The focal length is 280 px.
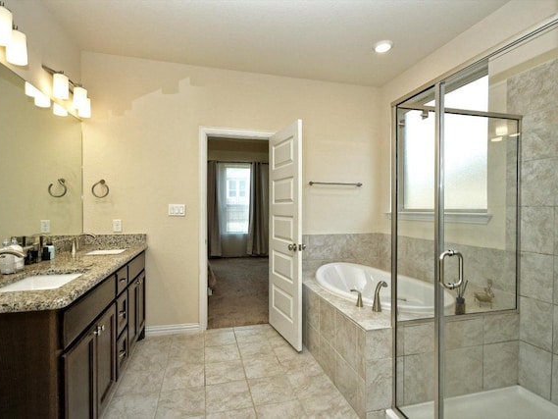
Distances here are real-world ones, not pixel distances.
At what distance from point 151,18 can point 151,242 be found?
1.86m

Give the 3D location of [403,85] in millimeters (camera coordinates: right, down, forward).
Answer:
(1317, -1302, 2979)

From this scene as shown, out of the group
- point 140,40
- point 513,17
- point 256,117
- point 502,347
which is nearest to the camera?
point 502,347

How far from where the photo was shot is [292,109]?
3088 millimetres

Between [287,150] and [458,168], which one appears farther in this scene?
[287,150]

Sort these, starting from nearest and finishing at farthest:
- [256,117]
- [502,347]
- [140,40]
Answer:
[502,347] → [140,40] → [256,117]

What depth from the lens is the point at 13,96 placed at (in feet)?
5.68

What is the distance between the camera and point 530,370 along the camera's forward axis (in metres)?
1.55

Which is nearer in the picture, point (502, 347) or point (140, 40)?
point (502, 347)

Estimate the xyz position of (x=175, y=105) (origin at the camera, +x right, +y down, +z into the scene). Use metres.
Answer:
(-1.01, -1.01, 2.79)

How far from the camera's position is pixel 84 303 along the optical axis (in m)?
1.33

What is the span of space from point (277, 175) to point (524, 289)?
2.03 meters

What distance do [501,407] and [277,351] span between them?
1.53 meters

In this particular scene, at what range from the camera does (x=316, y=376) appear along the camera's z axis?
6.85 ft

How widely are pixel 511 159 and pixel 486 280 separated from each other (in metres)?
0.73

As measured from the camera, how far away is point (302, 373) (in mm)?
2124

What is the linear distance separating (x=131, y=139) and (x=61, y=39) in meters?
0.86

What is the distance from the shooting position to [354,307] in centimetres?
200

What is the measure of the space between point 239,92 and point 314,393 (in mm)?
2728

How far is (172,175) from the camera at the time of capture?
2.77 m

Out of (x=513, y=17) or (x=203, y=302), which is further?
(x=203, y=302)

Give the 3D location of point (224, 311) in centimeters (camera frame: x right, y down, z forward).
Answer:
(-65, 121, 338)

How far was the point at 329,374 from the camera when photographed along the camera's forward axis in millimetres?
2050
